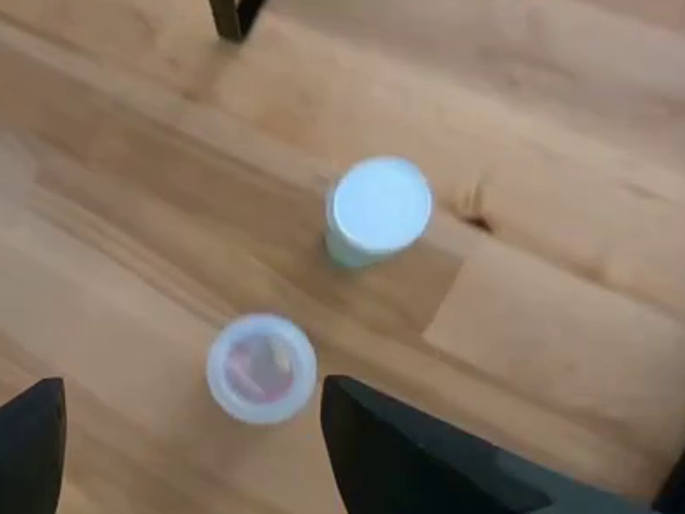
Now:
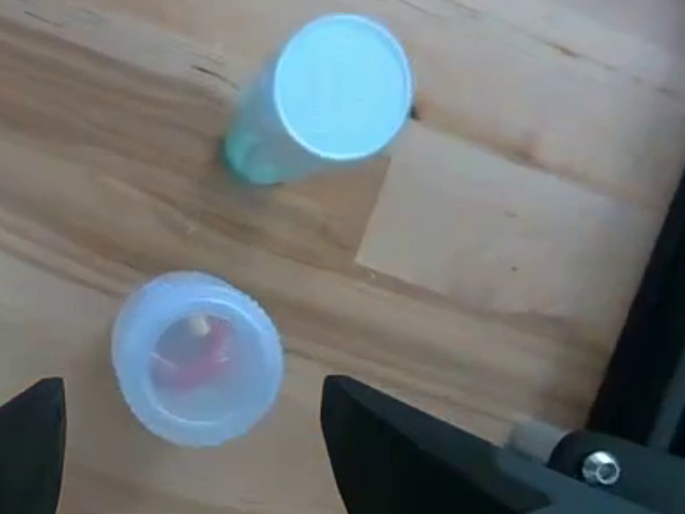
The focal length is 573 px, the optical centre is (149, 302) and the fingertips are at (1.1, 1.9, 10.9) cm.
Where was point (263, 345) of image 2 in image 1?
[303, 368]
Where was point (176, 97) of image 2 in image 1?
[300, 199]
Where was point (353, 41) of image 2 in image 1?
[392, 175]
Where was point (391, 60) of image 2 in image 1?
[418, 190]
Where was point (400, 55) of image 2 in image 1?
[425, 187]
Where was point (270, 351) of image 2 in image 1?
[307, 372]
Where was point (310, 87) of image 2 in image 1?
[359, 202]
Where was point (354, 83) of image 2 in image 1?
[389, 202]
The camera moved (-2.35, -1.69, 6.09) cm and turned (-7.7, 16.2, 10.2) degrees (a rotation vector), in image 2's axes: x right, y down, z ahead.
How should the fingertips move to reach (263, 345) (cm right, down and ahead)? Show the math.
Same point in image 1: (303, 368)
Lens distortion: small
Corrected for the turn = (303, 368) rotated by (7.7, -16.2, -10.2) degrees = (140, 277)
Shift in x = 140 − 263 = -123 px
Pixels from centre = 140 − 149 = -9 px
Depth = (focal length × move right − pixels from centre × move ahead) / shift = (573 × (-2.35) − (-9) × 6.09) / (-123) = (-1346.55 − (-54.81)) / (-123) = -1291.74 / (-123) = 10.5 cm
Right of the camera = (x − centre x) × depth / focal length = (263 − 149) × 10.5 / 573 = 2.1 cm
Down from the camera = (y − centre y) × depth / focal length = (345 − 302) × 10.5 / 573 = 0.8 cm
Offset = (right, down, depth) − fingertips = (2.1, 0.8, 10.5) − (1.1, 1.9, 10.9) = (1.0, -1.1, -0.4) cm
Is that point where the fingertips would close? maybe
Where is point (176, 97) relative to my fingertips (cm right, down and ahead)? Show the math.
Same point in image 1: (300, 199)
Lens distortion: small
Corrected for the turn = (300, 199) rotated by (7.7, -16.2, -10.2) degrees = (110, 110)
Shift in x = 110 − 176 = -66 px
Pixels from centre = 110 − 149 = -39 px
Depth = (focal length × move right − pixels from centre × move ahead) / shift = (573 × (-2.35) − (-39) × 6.09) / (-66) = (-1346.55 − (-237.51)) / (-66) = -1109.04 / (-66) = 16.8 cm
Right of the camera = (x − centre x) × depth / focal length = (176 − 149) × 16.8 / 573 = 0.8 cm
Down from the camera = (y − centre y) × depth / focal length = (97 − 302) × 16.8 / 573 = -6.0 cm
Offset = (right, down, depth) − fingertips = (0.8, -6.0, 16.8) − (1.1, 1.9, 10.9) = (-0.3, -7.9, 5.9) cm
Is that point where the fingertips would close? no
